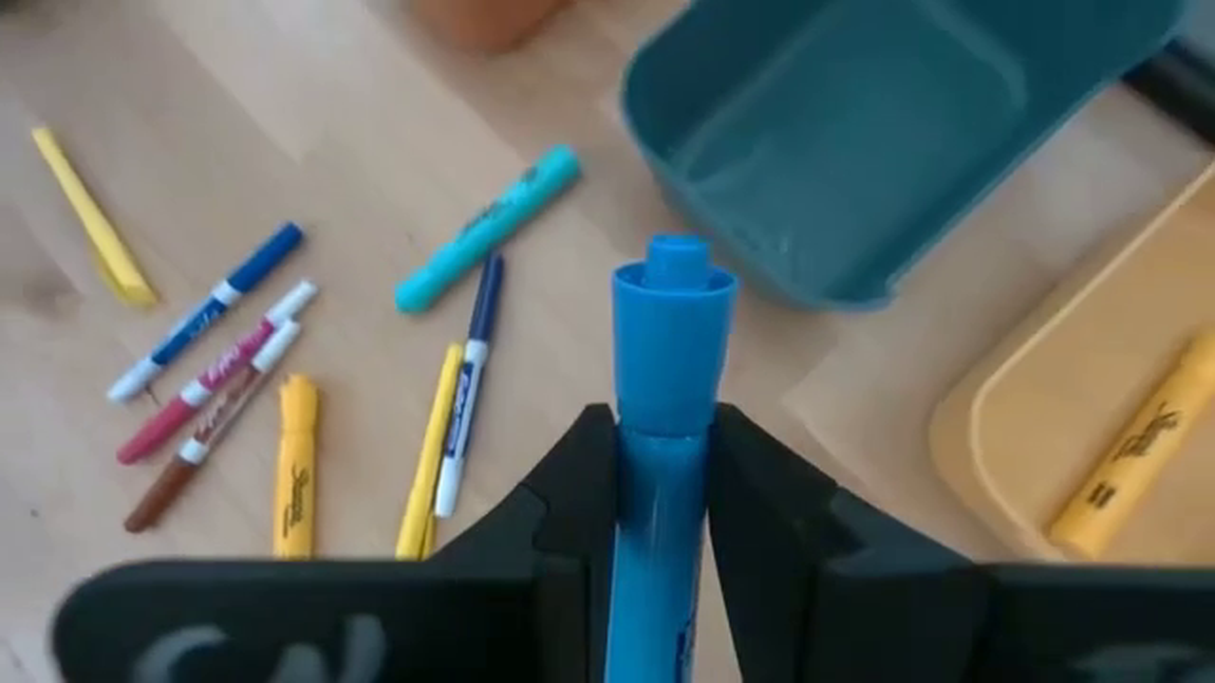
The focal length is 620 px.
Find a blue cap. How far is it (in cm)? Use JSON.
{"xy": [672, 293], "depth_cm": 9.1}
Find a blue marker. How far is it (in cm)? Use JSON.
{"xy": [551, 177], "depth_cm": 31.7}
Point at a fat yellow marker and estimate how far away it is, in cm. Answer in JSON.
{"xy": [297, 395], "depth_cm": 31.4}
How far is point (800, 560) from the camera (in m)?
0.065
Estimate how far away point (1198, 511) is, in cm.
27.2
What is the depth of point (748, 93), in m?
0.324
